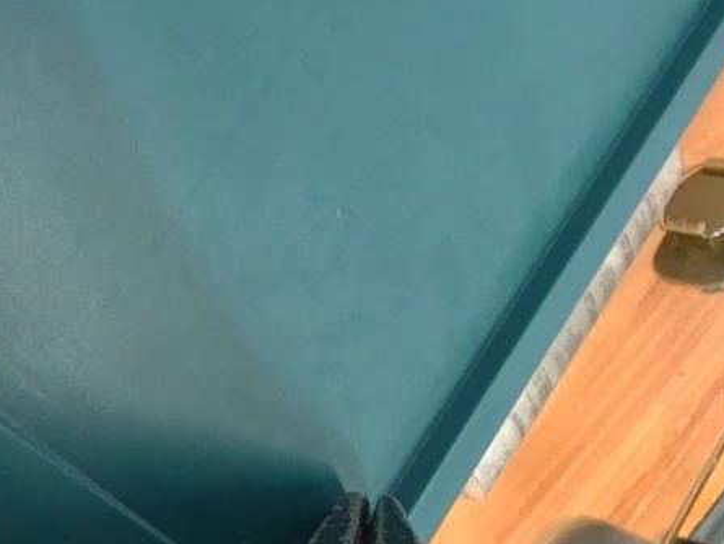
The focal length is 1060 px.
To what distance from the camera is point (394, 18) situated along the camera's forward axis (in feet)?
0.448

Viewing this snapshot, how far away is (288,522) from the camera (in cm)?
13.5

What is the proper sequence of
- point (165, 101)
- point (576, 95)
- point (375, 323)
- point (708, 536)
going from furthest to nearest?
point (708, 536) → point (576, 95) → point (375, 323) → point (165, 101)

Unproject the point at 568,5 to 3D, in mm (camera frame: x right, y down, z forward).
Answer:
(30, -39, 160)

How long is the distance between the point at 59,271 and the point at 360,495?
56 millimetres

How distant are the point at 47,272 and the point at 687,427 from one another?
0.494m

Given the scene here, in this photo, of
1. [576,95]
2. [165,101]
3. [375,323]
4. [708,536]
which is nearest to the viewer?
[165,101]

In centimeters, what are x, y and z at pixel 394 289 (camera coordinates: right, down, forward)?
(0.4, 0.3, 14.4)

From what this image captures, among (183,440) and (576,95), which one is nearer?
(183,440)

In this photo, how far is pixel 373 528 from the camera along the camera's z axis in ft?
0.428

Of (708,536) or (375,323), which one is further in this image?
(708,536)

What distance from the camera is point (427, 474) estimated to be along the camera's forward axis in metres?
0.150

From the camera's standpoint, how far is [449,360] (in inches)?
6.06

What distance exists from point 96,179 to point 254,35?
26 mm

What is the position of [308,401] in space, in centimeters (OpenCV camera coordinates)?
(-0.7, 1.7, 13.5)

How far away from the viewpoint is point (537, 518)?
46.9 cm

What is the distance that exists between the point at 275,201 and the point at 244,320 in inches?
0.57

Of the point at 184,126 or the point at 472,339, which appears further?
the point at 472,339

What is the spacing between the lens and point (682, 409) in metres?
0.543

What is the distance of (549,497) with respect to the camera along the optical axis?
47.3 centimetres

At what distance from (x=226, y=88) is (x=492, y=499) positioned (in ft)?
1.147

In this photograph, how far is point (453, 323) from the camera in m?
0.153

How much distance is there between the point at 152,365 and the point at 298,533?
1.35 inches
